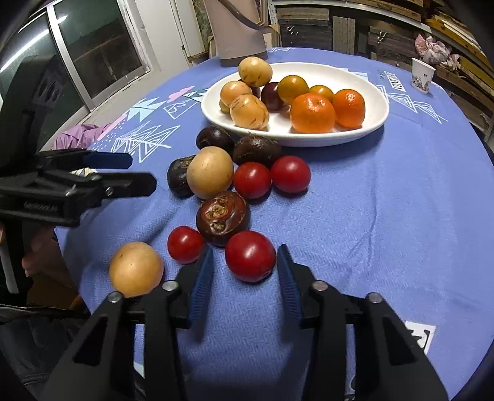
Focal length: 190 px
Prompt: I'm trying to figure out if the white oval plate at <375, 93> or the red tomato at <250, 256> is closer to the camera. Which?
Response: The red tomato.

Prompt: Can I get the width of the red tomato at <250, 256>?
Response: 1.2 inches.

